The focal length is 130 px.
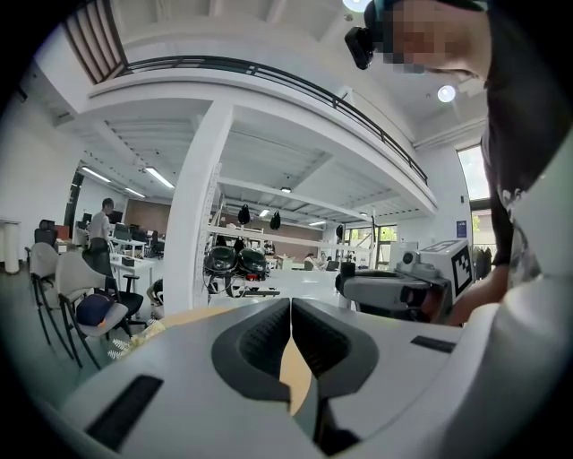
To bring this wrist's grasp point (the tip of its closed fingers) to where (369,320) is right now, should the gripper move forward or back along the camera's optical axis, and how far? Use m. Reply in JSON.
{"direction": "back", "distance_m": 0.042}

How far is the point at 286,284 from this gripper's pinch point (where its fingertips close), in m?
1.188

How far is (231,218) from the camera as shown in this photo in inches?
221.48

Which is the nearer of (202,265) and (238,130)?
(202,265)

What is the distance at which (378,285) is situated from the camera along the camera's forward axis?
12.6 centimetres

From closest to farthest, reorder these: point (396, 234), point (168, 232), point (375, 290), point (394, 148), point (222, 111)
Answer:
1. point (375, 290)
2. point (168, 232)
3. point (222, 111)
4. point (394, 148)
5. point (396, 234)

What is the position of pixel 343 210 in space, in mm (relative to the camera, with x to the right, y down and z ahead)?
(647, -238, 1514)

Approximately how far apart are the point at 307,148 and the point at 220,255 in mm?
1944

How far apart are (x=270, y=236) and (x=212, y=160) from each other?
2.720ft

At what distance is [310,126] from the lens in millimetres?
1270

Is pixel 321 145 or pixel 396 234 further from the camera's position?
pixel 396 234

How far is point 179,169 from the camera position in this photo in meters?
2.730

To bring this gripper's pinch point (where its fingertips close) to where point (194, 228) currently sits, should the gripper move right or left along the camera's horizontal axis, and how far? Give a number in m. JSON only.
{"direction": "left", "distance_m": 0.695}

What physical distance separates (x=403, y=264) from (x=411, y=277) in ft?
0.122

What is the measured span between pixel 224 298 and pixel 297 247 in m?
4.935

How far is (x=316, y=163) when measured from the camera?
2.222 m

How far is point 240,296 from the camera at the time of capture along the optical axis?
1771 mm

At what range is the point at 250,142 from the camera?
6.152ft

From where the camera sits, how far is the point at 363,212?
449.9cm

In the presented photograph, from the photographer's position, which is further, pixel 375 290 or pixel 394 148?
pixel 394 148

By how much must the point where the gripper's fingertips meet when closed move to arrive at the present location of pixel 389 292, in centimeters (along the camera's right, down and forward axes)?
(10.1, 1.4, 0.9)

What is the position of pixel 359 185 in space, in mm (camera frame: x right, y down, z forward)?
(1610, -1026, 2771)

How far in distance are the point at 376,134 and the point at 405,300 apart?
3.274m

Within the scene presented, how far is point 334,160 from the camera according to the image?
1.871m

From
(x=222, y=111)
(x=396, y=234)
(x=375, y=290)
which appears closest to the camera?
(x=375, y=290)

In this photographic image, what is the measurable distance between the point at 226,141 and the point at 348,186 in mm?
2664

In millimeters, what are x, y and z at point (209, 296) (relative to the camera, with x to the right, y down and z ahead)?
(-972, 819, 1446)
